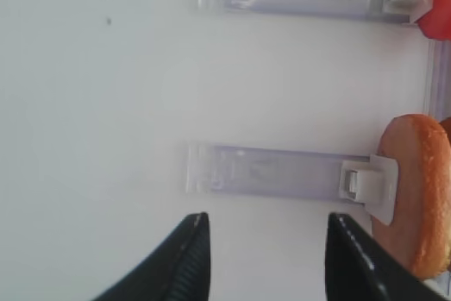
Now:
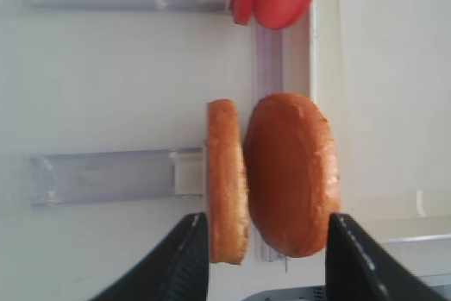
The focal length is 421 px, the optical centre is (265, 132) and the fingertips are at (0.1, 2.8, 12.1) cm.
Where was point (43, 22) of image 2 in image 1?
[238, 23]
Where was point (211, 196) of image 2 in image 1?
[422, 213]
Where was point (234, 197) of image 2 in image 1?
[448, 218]
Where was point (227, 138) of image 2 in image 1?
[441, 156]
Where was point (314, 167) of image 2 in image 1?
out of view
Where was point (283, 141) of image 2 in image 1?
out of view
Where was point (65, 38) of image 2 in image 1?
[256, 39]
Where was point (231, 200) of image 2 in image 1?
[445, 220]
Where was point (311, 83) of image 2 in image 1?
out of view
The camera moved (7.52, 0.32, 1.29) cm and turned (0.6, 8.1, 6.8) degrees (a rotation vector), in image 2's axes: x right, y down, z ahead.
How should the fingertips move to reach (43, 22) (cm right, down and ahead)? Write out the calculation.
Same point in image 1: (238, 23)
Lens distortion: small
With the camera's turn undone = (238, 23) rotated by (-0.6, -8.1, -6.8) degrees = (165, 33)
Parallax in x = 165 - 43 = 122 px
Pixels from centre = 165 - 265 = -100 px
Depth = (focal length * move right - pixels from centre * move ahead) / parallax = (421 * 7.52 - (-100) * 1.29) / 122 = (3165.92 - (-129)) / 122 = 3294.92 / 122 = 27.0 cm
Right of the camera: about -14.1 cm
Down from the camera: about -6.9 cm
From the fingertips = (right, down, depth) - fingertips = (-14.1, -6.9, 27.0) - (0.1, 2.8, 12.1) = (-14.2, -9.7, 14.9) cm
Is that point where the fingertips would close? no
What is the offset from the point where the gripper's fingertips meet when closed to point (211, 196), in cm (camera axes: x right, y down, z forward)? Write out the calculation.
Same point in image 1: (422, 213)
Lens distortion: small
With the camera's turn undone = (422, 213) rotated by (-0.6, -8.1, -6.8) degrees = (366, 199)
Parallax in x = 366 - 211 = 155 px
Pixels from centre = 366 - 265 = 101 px
Depth = (focal length * move right - pixels from centre * move ahead) / parallax = (421 * 7.52 - 101 * 1.29) / 155 = (3165.92 - 130.29) / 155 = 3035.63 / 155 = 19.6 cm
Right of the camera = (x - centre x) * depth / focal length = (211 - 265) * 19.6 / 421 = -2.5 cm
Down from the camera = (y - centre y) * depth / focal length = (196 - 132) * 19.6 / 421 = 3.0 cm
From the fingertips = (right, down, depth) - fingertips = (-2.5, 3.0, 19.6) - (0.1, 2.8, 12.1) = (-2.6, 0.2, 7.5) cm
Is that point where the fingertips would close? no
